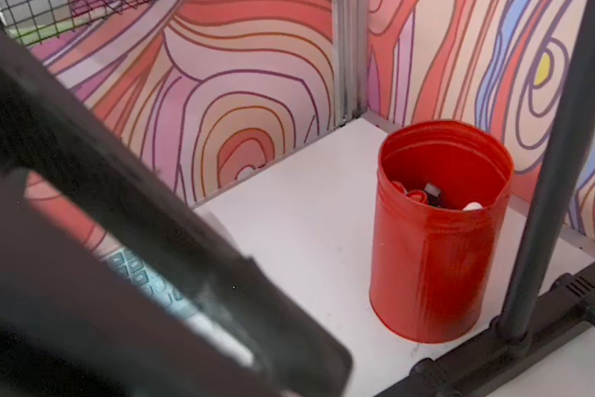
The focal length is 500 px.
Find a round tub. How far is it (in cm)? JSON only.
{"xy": [437, 253], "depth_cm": 38.8}
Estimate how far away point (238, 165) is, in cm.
72.2
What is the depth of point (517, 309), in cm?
39.1
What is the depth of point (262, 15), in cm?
62.3
